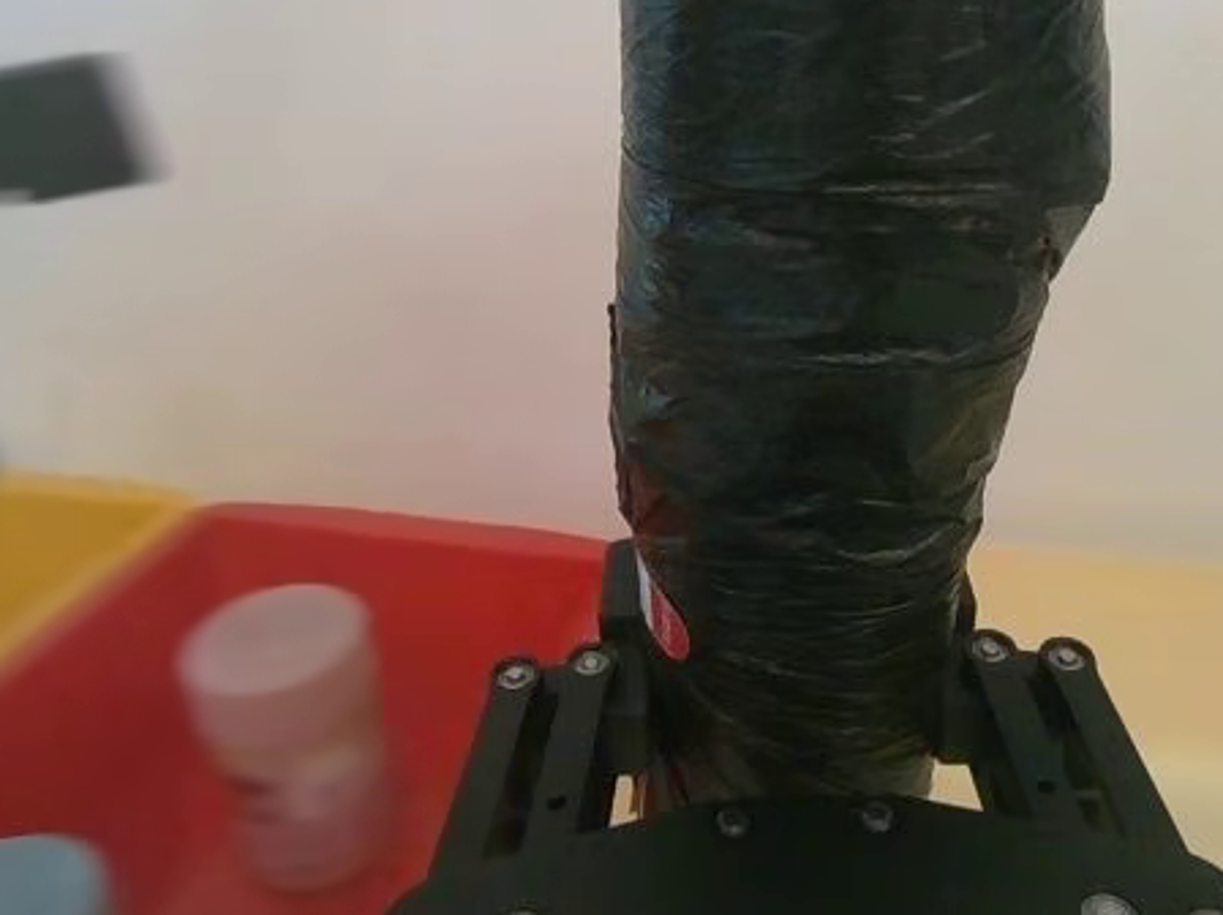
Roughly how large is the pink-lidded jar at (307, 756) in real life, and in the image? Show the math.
Actual size ≈ 9.0 cm
Opposite edges: (259, 591), (343, 879)
Size in pixels = √((343 - 259)² + (879 - 591)²) = 300 px
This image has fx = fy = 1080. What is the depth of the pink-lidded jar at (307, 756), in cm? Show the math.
Distance from the camera = focal length · actual size / size in pixels = 1080 · 9.0 / 300 = 32.4 cm
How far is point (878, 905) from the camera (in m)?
0.10
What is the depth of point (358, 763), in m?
0.31
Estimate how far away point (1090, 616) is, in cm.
36.4
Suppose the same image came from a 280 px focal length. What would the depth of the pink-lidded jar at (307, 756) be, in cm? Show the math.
Distance from the camera = focal length · actual size / size in pixels = 280 · 9.0 / 300 = 8.4 cm
